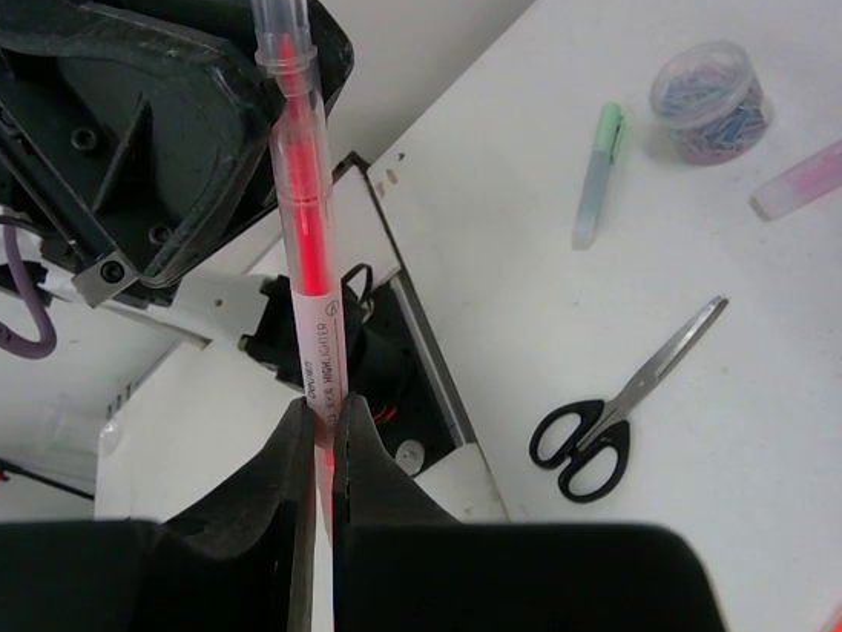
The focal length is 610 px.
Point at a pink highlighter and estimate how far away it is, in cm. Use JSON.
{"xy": [805, 181], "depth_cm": 34.9}
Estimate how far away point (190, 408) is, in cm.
79.8
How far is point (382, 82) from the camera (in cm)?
67.7
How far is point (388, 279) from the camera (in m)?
0.60
